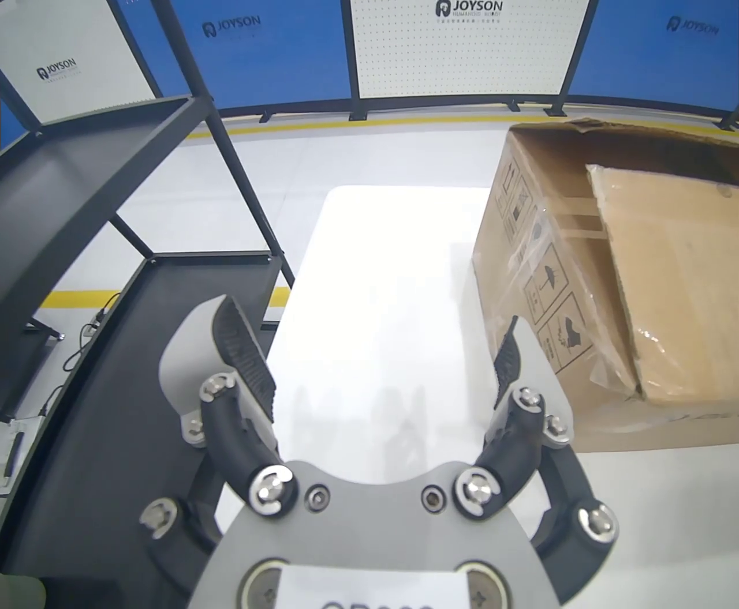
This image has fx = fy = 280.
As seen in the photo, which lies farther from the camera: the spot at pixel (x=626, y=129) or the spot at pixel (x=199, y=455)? the spot at pixel (x=626, y=129)
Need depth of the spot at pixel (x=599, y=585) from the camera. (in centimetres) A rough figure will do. about 18 cm
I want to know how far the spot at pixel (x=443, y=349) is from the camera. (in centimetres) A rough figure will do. about 30 cm
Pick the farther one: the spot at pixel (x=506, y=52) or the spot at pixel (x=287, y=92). the spot at pixel (x=287, y=92)
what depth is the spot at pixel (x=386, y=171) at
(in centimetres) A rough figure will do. about 161 cm
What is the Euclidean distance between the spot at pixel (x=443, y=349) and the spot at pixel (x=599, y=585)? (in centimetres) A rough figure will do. about 22 cm
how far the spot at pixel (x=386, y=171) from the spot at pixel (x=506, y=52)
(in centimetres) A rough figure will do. about 115 cm
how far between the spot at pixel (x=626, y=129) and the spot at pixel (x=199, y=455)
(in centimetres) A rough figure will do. about 32 cm
